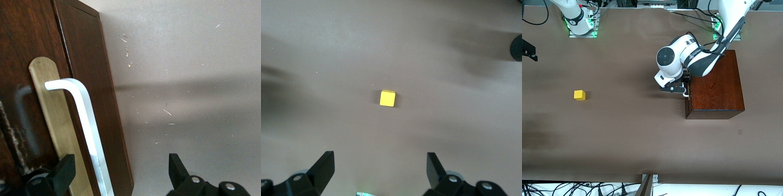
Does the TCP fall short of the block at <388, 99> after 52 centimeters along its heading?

no

